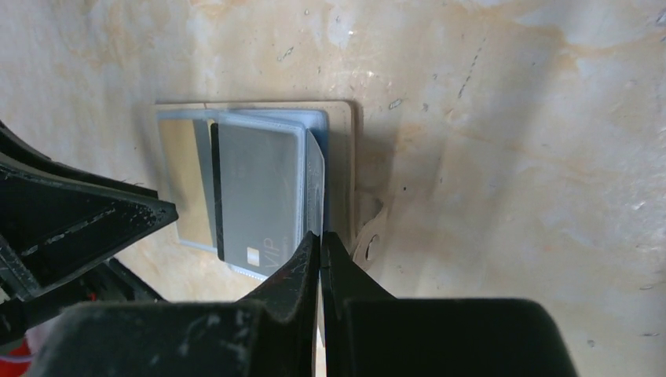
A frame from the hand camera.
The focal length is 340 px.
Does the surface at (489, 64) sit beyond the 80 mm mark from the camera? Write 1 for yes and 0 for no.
1
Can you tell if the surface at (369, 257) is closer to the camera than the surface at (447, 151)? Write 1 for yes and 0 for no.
0
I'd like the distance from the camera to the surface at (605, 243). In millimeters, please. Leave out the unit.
115
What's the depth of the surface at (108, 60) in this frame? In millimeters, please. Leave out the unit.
254
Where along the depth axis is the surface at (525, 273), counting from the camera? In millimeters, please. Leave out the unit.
132
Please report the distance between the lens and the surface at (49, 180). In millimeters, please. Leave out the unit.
180
